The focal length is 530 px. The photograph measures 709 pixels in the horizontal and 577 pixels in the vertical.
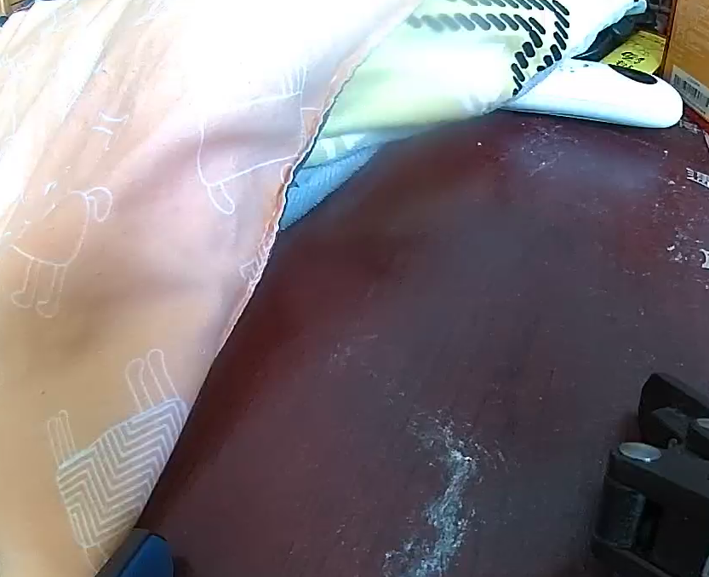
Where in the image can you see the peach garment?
[0, 232]

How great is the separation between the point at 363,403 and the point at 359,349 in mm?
15

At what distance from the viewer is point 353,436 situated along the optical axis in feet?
0.345

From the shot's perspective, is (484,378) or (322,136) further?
(322,136)

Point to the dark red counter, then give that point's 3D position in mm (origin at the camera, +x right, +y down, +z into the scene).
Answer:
[443,351], at (21, 14, 120)

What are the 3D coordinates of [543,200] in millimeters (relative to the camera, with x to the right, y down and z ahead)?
(61, -31, 164)

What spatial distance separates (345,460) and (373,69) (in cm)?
12.4

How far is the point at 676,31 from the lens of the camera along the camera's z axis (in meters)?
0.218

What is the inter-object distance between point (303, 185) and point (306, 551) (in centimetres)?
10.9

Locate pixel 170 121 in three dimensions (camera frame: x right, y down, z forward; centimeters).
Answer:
(-4.2, -3.9, 11.1)

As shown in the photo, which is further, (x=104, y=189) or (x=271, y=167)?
(x=271, y=167)

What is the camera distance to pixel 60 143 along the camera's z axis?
0.136 metres

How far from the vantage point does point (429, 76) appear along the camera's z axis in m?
0.169

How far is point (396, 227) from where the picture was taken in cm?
15.5

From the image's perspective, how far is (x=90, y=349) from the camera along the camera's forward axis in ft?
0.316

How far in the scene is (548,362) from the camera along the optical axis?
0.116 metres

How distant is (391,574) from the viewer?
0.083 metres

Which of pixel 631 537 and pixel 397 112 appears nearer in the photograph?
pixel 631 537
